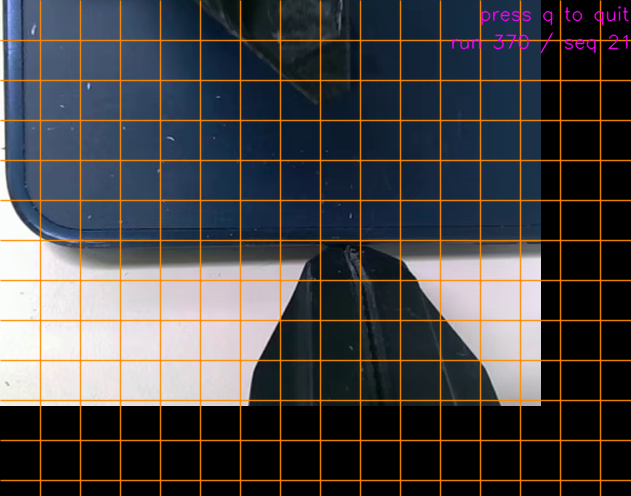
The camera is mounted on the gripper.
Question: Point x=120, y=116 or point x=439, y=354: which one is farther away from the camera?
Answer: point x=120, y=116

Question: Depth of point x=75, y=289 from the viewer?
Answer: about 99 mm

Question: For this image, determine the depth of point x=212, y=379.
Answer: about 98 mm

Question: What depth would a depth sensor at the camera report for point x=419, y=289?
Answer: about 73 mm

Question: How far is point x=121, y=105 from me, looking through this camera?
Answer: about 89 mm

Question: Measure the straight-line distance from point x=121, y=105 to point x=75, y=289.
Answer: about 38 mm

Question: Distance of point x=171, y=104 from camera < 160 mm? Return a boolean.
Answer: true

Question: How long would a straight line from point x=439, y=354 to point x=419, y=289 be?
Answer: about 13 mm

